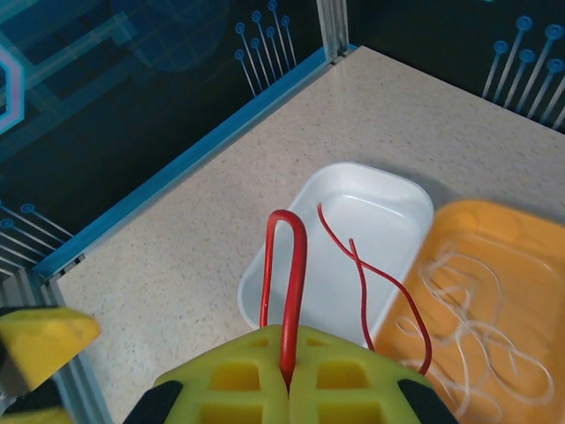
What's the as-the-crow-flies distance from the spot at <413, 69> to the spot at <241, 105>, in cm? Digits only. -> 32.5
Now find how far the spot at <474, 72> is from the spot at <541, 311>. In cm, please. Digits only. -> 36.4
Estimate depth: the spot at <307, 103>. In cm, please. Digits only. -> 63.2
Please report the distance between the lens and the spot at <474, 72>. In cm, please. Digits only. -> 53.3
